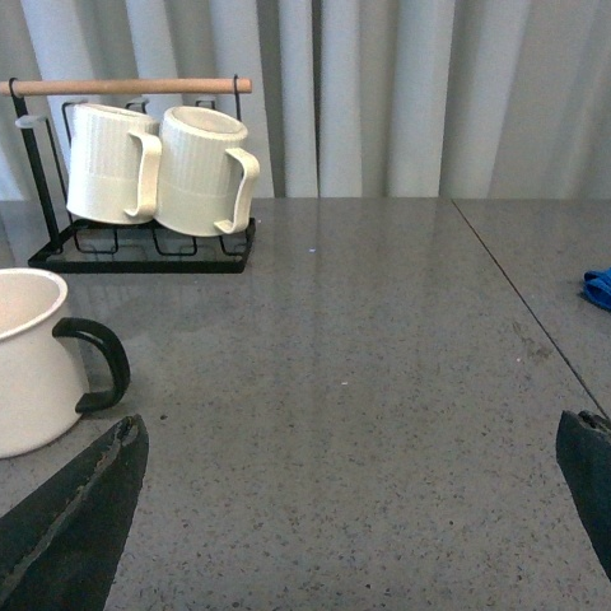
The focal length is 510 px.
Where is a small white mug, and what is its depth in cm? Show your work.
Pixel: (115, 143)
Edges: (110, 223), (118, 108)
Size in the image = √((118 − 110)² + (223 − 108)²) = 115 px
Real size ≈ 10.5 cm
Depth = focal length × real size ÷ size in the image = 510 × 10.5 ÷ 115 = 46.6 cm
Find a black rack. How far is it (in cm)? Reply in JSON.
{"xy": [89, 247], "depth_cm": 59.0}
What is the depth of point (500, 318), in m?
0.445
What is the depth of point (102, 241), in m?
0.609
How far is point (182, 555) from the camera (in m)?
0.250
